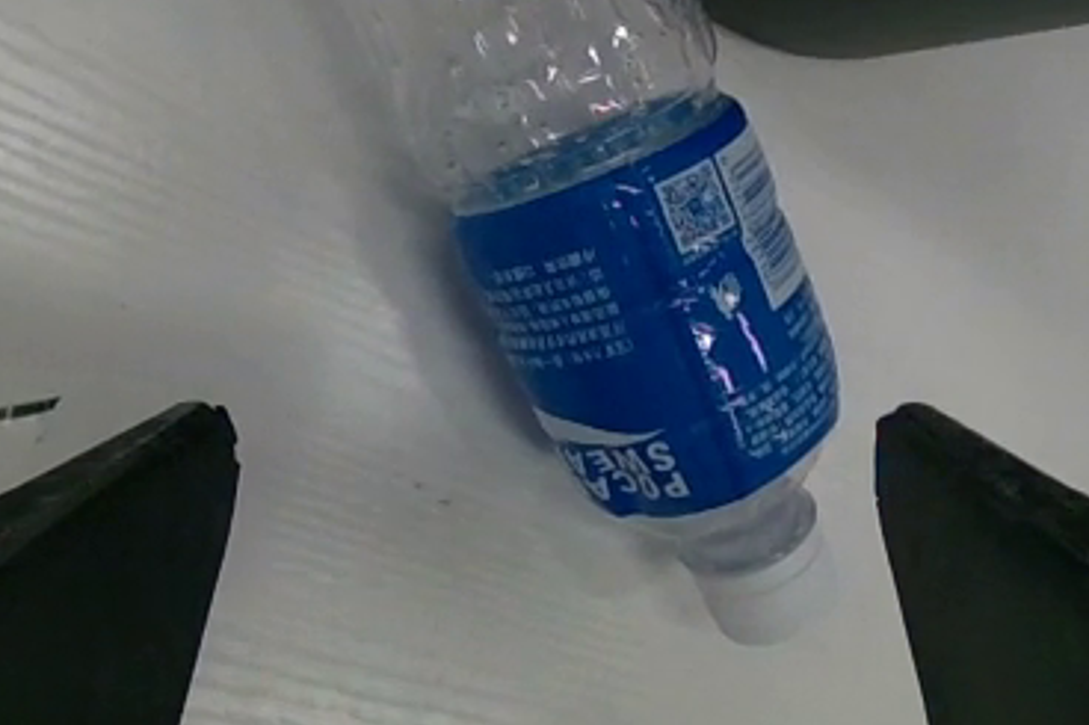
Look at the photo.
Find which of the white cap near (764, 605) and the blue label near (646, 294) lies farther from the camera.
The white cap is further away.
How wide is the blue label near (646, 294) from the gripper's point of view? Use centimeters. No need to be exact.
Roughly 6 centimeters.
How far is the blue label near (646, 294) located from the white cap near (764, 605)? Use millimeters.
Around 81 millimeters.
